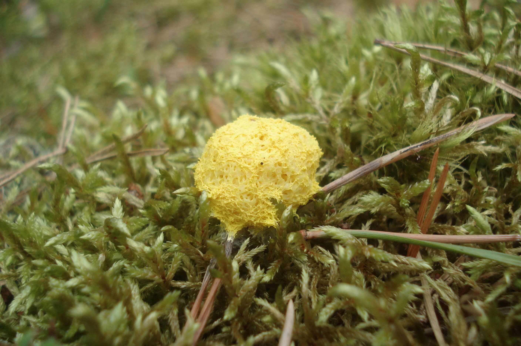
width across the pale yellow crust = 21 mm
